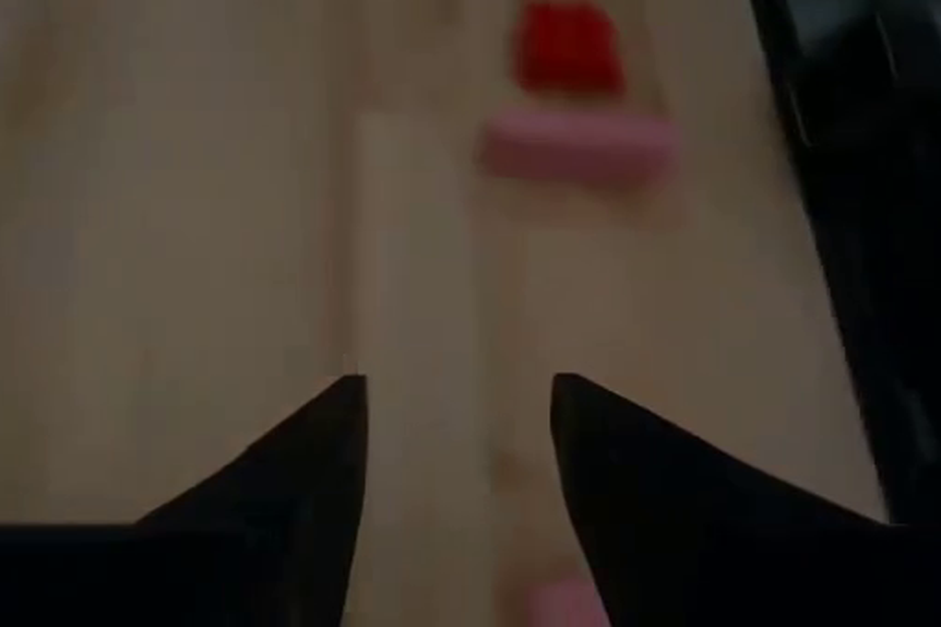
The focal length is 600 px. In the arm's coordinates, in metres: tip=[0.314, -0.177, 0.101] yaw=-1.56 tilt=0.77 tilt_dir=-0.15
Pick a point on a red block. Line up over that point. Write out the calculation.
Red block: at (569, 56)
Where the gripper would land: (390, 476)
Offset right in the picture ≈ 0.073 m
Offset up in the picture ≈ 0.175 m
Picture right, in the arm's axes = (cos(yaw), sin(yaw)) = (cos(-1.56), sin(-1.56)) = (0.011, -1.000)
Picture up, in the arm's axes = (-sin(yaw), cos(yaw)) = (1.000, 0.011)
Move = offset right · picture right + offset up · picture up = 0.073 · (0.011, -1.000) + 0.175 · (1.000, 0.011) = (0.176, -0.071) m
New position = tip + move = (0.314, -0.177) + (0.176, -0.071) = (0.490, -0.248) m
Distance to move = √(0.176² + (-0.071)²) = 0.190 m
Lined up before the move (within 0.02 m)? 0.190 ≥ 0.02, so no
